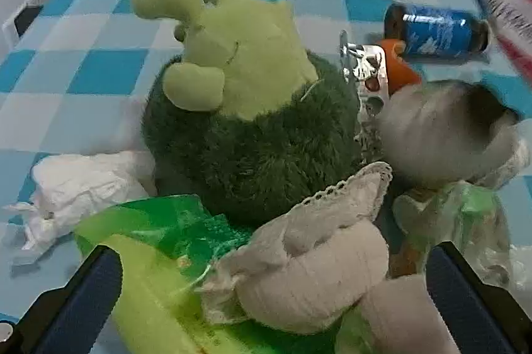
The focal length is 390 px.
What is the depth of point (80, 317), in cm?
8.1
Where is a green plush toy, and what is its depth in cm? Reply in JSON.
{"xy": [247, 122], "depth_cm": 16.3}
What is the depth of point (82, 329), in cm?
8.1
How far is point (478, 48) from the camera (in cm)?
29.9
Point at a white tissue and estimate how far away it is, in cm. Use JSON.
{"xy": [76, 187], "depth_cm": 17.8}
